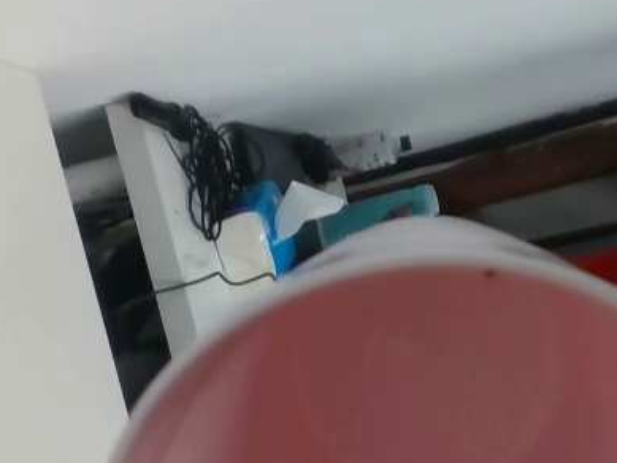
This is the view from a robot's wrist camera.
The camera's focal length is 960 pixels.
i need the depth for the cup seen at column 410, row 446
Write numbers in words.
sixteen centimetres

Depth ordering question: the point at column 32, row 75 in front of the point at column 0, row 401 relative to the camera? Yes or no?
no

Of the point at column 311, row 137 and the point at column 107, row 119, which is a longer way from the camera?
the point at column 311, row 137

So how far away from us is the point at column 467, row 206 in this picture? Write numbers in words.
two hundred eighty-one centimetres

Of the point at column 233, row 168 and the point at column 170, row 275, which one is farther from the camera?
the point at column 233, row 168

Estimate the true distance between the point at column 467, row 206 and the cup seen at column 410, row 446. Write numbers in words.
two hundred sixty-nine centimetres

